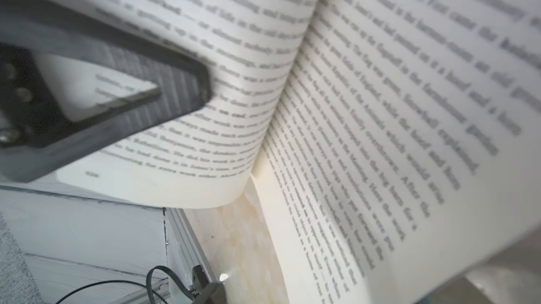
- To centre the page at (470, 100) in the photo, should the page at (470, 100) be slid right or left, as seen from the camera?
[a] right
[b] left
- b
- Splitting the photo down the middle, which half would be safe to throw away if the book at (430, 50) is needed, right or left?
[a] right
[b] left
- b
